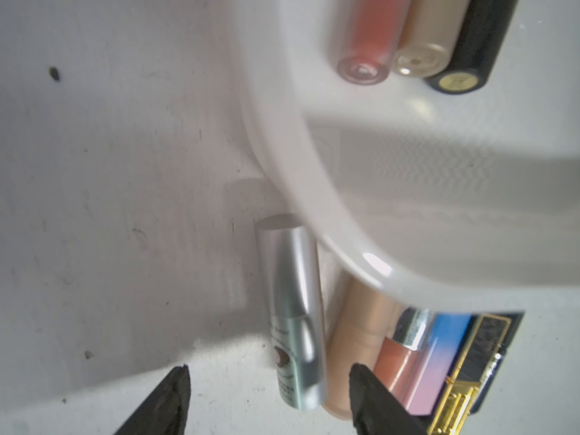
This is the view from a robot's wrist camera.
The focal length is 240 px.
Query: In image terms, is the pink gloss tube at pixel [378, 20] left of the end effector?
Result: No
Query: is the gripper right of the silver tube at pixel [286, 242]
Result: No
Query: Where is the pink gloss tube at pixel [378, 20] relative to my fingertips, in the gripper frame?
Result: Right: 4.2 cm, then up: 11.2 cm, then forward: 4.5 cm
